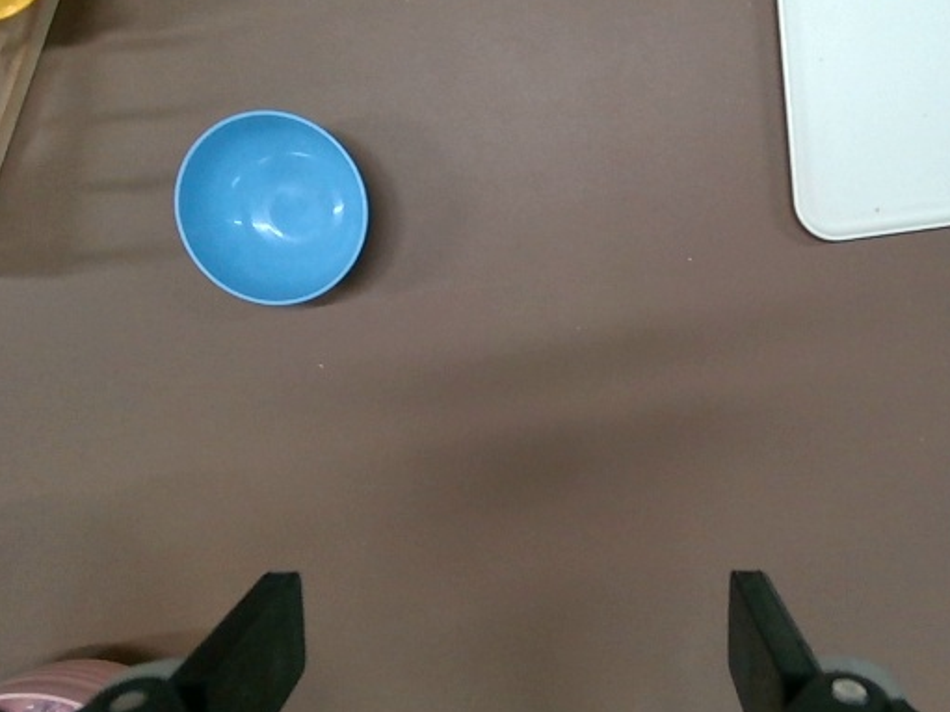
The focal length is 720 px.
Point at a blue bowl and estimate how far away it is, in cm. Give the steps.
Pixel: (270, 199)
Opposite edges: (175, 207), (367, 207)
Apparent span = 367 - 175 = 192 px
Physical span: about 13.0 cm
Depth = focal length * physical span / apparent span = 720 * 13.0 / 192 = 48.8 cm
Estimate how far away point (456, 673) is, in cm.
61.3
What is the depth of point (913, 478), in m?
0.588
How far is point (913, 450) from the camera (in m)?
0.584
